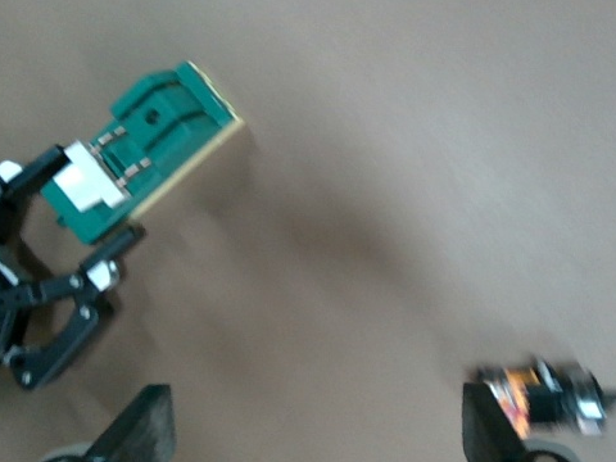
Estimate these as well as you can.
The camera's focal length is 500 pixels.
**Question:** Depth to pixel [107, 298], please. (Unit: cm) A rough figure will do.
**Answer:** about 34 centimeters

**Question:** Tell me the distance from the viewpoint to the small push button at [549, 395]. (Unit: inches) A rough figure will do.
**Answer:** about 11 inches

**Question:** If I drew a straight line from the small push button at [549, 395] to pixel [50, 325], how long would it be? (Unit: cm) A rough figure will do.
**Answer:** about 32 centimeters

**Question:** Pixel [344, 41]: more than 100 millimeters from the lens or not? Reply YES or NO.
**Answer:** YES

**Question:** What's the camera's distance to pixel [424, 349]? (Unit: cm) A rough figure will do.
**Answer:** about 31 centimeters

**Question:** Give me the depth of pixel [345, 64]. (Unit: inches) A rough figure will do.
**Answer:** about 12 inches

